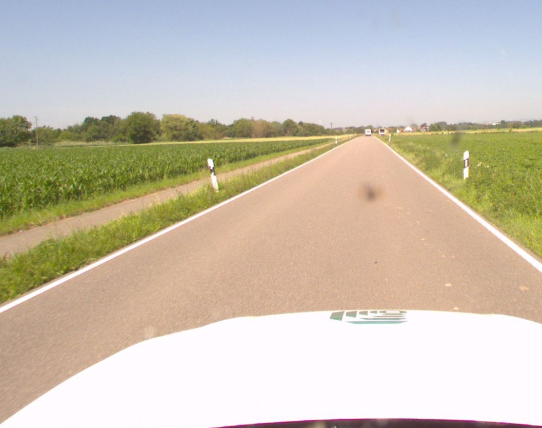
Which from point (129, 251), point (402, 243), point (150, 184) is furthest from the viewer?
point (150, 184)

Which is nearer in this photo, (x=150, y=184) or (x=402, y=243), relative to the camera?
(x=402, y=243)

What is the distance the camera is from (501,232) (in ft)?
22.1

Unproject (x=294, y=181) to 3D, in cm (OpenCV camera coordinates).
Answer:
(91, -110, 1630)

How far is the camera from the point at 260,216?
9.50m

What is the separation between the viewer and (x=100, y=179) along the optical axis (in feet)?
59.7

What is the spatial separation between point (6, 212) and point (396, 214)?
10012mm

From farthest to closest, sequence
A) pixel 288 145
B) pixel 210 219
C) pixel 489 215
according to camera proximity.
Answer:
pixel 288 145 > pixel 210 219 > pixel 489 215

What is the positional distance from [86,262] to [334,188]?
7439 millimetres

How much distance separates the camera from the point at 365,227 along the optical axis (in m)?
7.50

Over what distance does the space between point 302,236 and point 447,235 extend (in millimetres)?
2170

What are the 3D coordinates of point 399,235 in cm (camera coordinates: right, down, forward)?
(195, 33, 698)

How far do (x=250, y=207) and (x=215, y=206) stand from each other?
115cm

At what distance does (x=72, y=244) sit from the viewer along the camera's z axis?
7.47 metres

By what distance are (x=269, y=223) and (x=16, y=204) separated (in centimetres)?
803

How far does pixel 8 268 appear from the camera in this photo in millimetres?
6468

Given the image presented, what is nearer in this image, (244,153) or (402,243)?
(402,243)

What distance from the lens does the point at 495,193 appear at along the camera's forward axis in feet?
29.0

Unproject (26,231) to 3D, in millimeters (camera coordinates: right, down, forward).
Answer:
(-5172, 259, 11793)

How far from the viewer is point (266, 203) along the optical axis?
11308 mm

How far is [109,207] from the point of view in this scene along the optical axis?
49.0 feet

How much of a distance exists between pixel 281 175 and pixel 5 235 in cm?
1012

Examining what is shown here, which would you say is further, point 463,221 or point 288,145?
point 288,145
